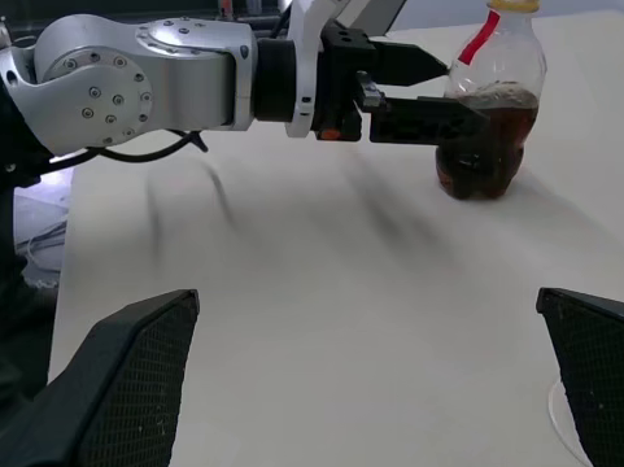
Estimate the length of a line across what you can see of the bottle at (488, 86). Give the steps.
True span ~ 6.2 cm
Edge pixels: (447, 78), (539, 97)
Apparent span = sqrt((539 - 447)**2 + (97 - 78)**2) = 94 px
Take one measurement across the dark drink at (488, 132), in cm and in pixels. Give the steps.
True span ~ 9.0 cm
Edge pixels: (461, 198), (509, 83)
Apparent span = sqrt((509 - 461)**2 + (198 - 83)**2) = 125 px
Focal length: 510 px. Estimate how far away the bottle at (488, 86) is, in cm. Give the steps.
Distance = focal length * true span / apparent span = 510 * 6.2 / 94 = 33.6 cm
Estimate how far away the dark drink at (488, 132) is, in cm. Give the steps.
Distance = focal length * true span / apparent span = 510 * 9.0 / 125 = 36.7 cm
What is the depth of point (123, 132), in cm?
29.4
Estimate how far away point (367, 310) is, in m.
0.31
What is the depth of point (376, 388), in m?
0.26
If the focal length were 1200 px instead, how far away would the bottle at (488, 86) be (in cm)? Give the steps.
Distance = focal length * true span / apparent span = 1200 * 6.2 / 94 = 79.1 cm
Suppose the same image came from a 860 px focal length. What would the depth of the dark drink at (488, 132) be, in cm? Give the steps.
Distance = focal length * true span / apparent span = 860 * 9.0 / 125 = 61.9 cm
